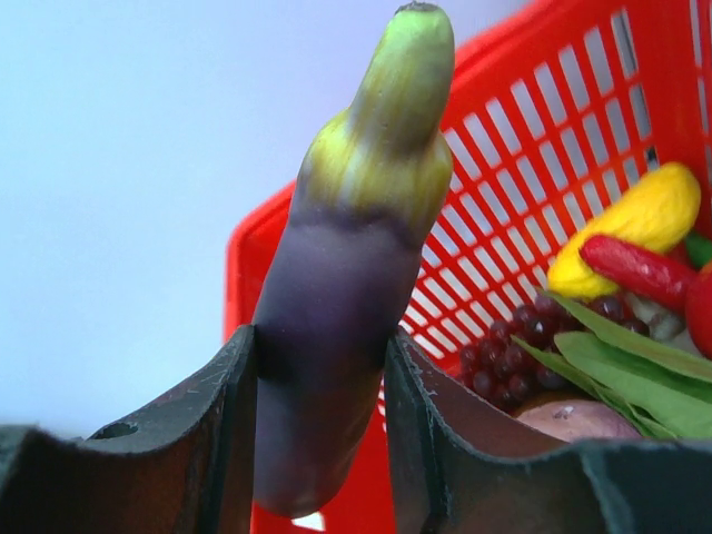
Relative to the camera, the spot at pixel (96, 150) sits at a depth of 17 inches.
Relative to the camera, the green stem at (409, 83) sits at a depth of 4 inches.
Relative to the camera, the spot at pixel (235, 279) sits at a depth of 12 inches.
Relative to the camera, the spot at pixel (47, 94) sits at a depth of 15 inches.
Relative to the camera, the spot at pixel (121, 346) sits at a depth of 23 inches.
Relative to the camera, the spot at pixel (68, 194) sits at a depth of 18 inches.
